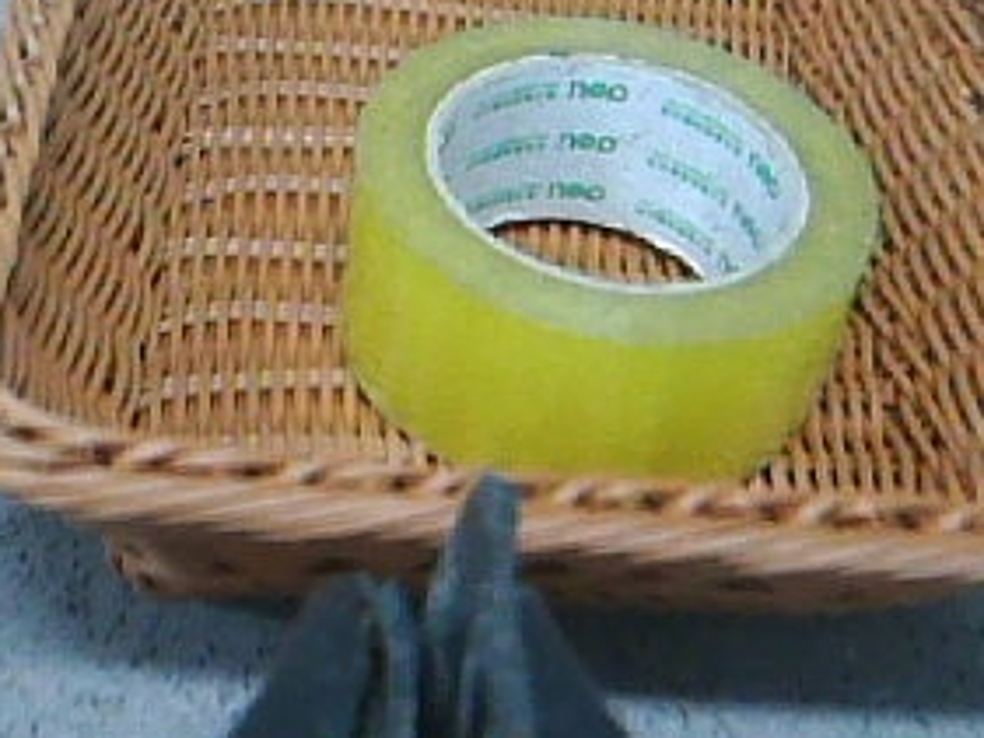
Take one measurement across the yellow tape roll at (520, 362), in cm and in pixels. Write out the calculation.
Physical size ≈ 10.2 cm
Edges: (353, 225), (858, 273)
Apparent size = √((858 − 353)² + (273 − 225)²) = 507 px
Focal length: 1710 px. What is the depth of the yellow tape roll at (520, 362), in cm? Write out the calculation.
Distance from the camera = focal length × physical size ÷ apparent size = 1710 × 10.2 ÷ 507 = 34.4 cm
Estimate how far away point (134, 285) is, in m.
0.38
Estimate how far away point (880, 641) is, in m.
0.36
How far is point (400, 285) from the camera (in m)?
0.34
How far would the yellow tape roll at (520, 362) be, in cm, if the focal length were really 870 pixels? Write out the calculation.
Distance from the camera = focal length × physical size ÷ apparent size = 870 × 10.2 ÷ 507 = 17.5 cm
